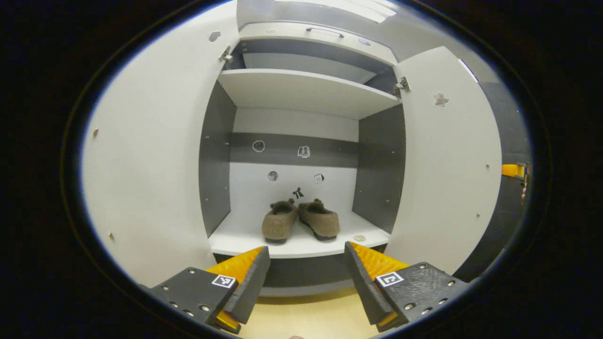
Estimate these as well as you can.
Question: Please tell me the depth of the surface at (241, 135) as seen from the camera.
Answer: That's 50.1 centimetres.

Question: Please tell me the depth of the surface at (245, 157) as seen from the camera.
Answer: That's 51.2 centimetres.

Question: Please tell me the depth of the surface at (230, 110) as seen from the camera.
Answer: That's 42.1 centimetres.

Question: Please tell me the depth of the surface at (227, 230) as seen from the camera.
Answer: That's 37.4 centimetres.

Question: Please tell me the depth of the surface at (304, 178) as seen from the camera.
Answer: That's 55.9 centimetres.

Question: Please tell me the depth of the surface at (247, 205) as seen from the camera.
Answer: That's 52.9 centimetres.

